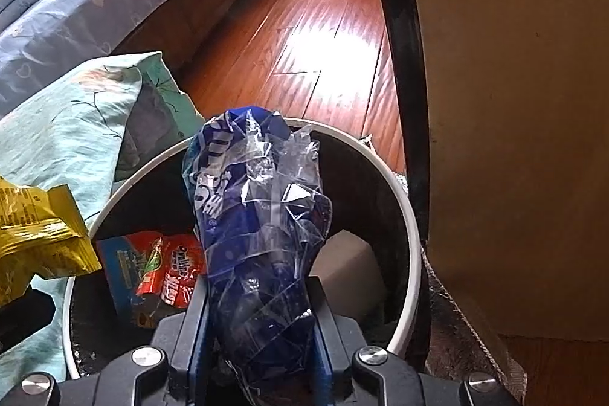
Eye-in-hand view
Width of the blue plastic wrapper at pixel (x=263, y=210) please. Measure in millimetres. I'd estimate 39 millimetres.
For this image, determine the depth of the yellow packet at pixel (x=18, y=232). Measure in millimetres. That's 137 millimetres.
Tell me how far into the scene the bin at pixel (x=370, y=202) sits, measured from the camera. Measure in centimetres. That's 20.3 centimetres.
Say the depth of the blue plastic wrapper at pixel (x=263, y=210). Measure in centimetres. About 10.8 centimetres.
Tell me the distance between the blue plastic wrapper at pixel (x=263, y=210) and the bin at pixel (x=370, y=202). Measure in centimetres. Somewhere around 11.4 centimetres.
